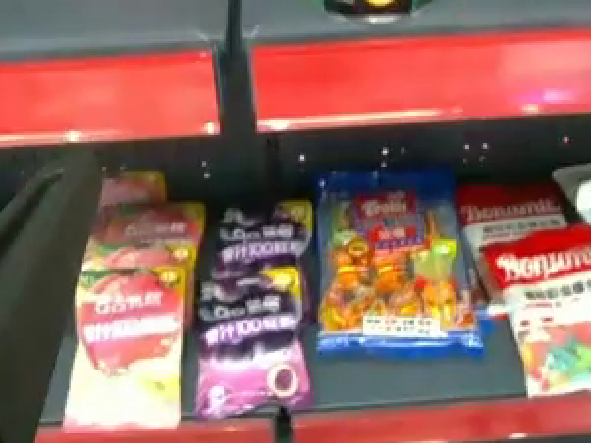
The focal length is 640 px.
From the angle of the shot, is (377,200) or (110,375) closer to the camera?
(110,375)

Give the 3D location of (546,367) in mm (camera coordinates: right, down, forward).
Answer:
(249, 144, 634)

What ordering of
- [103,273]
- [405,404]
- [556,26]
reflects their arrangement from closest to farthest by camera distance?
[556,26] → [405,404] → [103,273]

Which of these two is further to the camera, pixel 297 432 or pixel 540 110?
pixel 297 432

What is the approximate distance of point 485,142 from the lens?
2.533ft

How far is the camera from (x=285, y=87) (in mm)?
309

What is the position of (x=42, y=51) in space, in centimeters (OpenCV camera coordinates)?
(-12.2, -8.3, 31.1)

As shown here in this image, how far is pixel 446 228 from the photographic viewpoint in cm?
71.9

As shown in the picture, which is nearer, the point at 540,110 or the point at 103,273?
the point at 540,110

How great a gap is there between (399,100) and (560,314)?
42.8cm

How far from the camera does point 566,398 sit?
0.626 meters

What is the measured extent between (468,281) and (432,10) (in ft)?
1.389

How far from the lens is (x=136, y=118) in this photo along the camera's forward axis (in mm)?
319

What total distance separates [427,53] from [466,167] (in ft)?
1.691

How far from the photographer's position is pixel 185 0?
1.094ft

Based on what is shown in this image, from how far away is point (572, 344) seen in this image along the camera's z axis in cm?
63.8

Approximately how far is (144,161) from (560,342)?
1.646ft

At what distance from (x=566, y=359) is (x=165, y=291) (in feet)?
1.351

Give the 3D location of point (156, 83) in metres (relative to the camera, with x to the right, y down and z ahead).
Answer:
(-0.067, -0.067, 0.311)

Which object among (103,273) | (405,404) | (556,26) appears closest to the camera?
(556,26)

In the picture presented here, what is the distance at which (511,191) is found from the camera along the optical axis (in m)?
0.775

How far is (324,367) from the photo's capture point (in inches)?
25.46

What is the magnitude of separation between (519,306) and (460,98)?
0.401 meters
